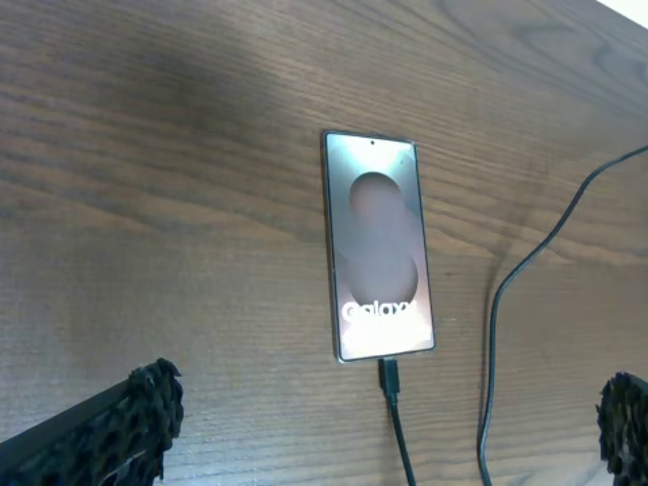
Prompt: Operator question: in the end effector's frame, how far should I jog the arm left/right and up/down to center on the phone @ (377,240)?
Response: Move 0.010m left and 0.069m down.

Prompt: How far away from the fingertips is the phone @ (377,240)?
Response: That's about 0.232m.

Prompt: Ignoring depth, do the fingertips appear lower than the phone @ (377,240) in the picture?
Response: Yes.

